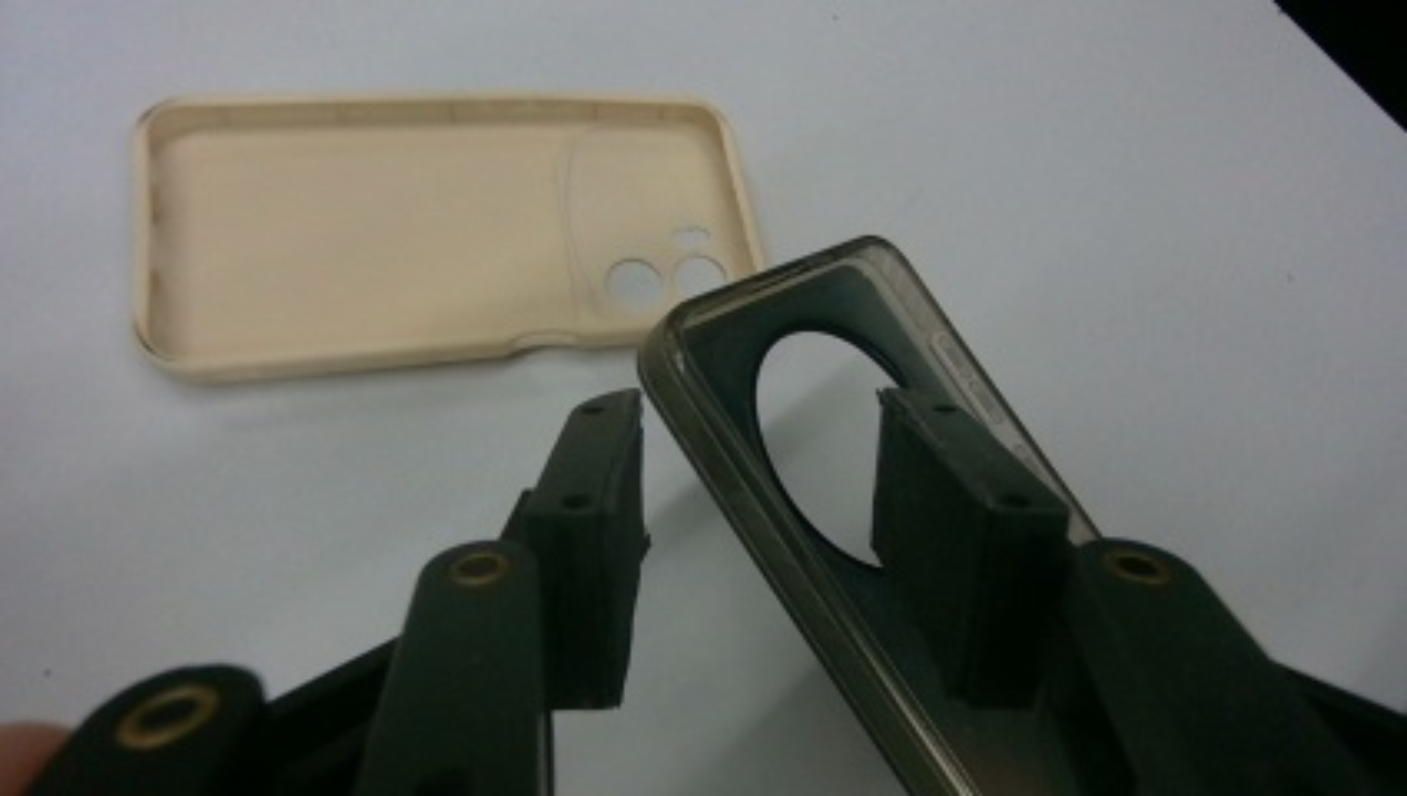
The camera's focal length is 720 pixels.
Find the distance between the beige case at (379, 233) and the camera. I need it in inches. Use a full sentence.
From where the picture was taken, the beige case at (379, 233) is about 8.1 in away.
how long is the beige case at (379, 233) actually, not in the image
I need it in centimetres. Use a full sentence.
The span of the beige case at (379, 233) along its longest direction is 17.1 cm.
